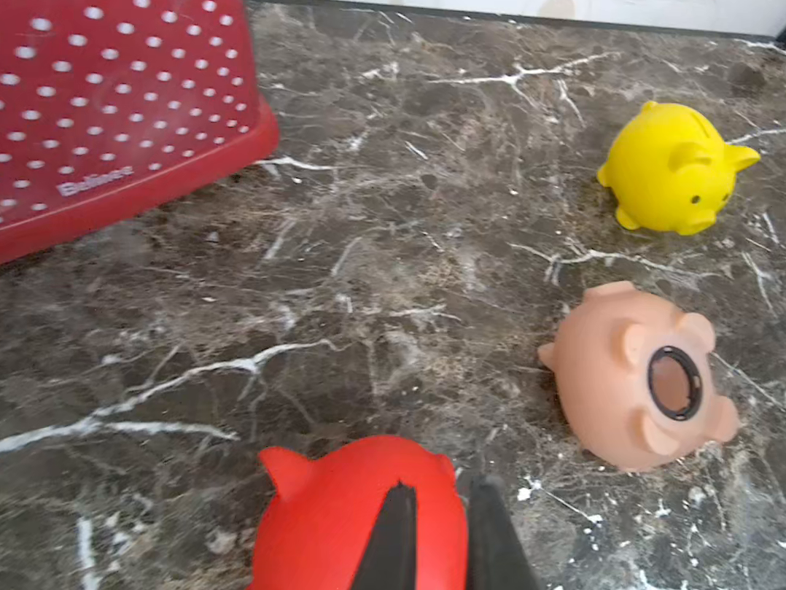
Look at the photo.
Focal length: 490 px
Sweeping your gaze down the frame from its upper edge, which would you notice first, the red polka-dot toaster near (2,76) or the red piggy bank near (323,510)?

The red polka-dot toaster

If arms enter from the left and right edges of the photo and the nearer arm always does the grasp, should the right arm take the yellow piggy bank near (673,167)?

Yes

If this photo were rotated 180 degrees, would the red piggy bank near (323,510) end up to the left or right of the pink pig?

Right

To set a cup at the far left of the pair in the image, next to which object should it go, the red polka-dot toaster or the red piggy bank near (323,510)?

The red polka-dot toaster

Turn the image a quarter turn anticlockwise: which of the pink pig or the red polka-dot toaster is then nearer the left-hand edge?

The red polka-dot toaster

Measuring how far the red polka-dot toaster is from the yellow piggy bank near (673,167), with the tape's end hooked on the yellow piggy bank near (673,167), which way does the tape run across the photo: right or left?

Left

